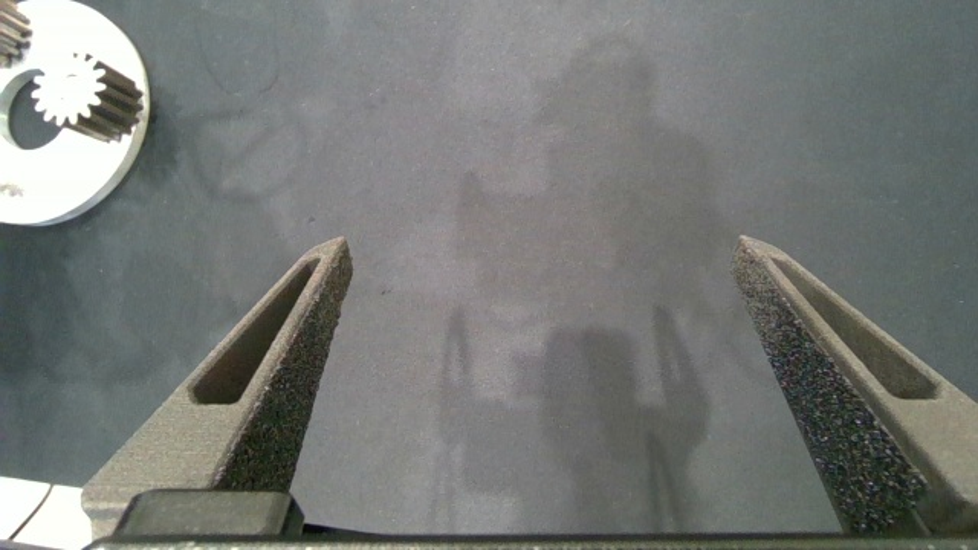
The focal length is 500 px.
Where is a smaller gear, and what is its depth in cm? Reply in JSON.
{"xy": [86, 97], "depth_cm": 25.7}
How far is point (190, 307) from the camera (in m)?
0.278
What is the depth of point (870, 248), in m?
0.237
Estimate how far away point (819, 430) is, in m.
0.090
